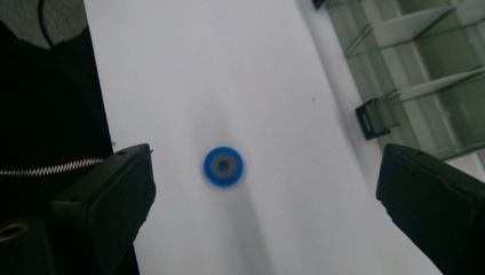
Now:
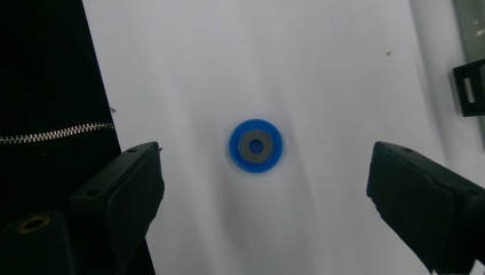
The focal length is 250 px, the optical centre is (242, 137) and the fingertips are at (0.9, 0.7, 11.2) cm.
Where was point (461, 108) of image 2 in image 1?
[365, 135]
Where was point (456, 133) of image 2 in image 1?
[366, 152]
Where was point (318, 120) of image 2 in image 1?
[268, 147]
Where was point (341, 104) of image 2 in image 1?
[284, 136]
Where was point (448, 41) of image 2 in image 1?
[351, 92]
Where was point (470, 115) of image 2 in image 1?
[370, 138]
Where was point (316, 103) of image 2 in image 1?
[266, 134]
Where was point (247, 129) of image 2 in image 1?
[217, 153]
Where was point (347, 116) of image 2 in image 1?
[289, 144]
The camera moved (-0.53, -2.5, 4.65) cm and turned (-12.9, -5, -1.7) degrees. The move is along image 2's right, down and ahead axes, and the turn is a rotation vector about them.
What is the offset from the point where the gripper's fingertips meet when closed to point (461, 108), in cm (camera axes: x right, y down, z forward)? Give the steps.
Same point in image 1: (365, 135)
Lens distortion: small
With the camera's turn undone = (365, 135) rotated by (12.9, 5, 1.7) degrees = (398, 80)
Disparity in x = 398 - 461 = -63 px
Pixels from centre = 398 - 242 = 156 px
Depth = (focal length · move right - pixels from centre · move ahead) / disparity = (250 · (-0.53) - 156 · 4.65) / (-63) = (-132.5 - 725.4) / (-63) = -857.9 / (-63) = 13.6 cm
Right of the camera ≈ 12.1 cm
Down from the camera ≈ -1.6 cm
Offset = (right, down, depth) - fingertips = (12.1, -1.6, 13.6) - (0.9, 0.7, 11.2) = (11.2, -2.3, 2.4) cm
Between the fingers? no
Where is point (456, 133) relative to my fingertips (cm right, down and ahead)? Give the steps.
Same point in image 1: (366, 152)
Lens distortion: small
With the camera's turn undone = (366, 152) rotated by (12.9, 5, 1.7) degrees = (396, 99)
Disparity in x = 396 - 456 = -60 px
Pixels from centre = 396 - 242 = 154 px
Depth = (focal length · move right - pixels from centre · move ahead) / disparity = (250 · (-0.53) - 154 · 4.65) / (-60) = (-132.5 - 716.1) / (-60) = -848.6 / (-60) = 14.1 cm
Right of the camera ≈ 12.3 cm
Down from the camera ≈ -0.2 cm
Offset = (right, down, depth) - fingertips = (12.3, -0.2, 14.1) - (0.9, 0.7, 11.2) = (11.4, -0.9, 2.9) cm
Between the fingers? no
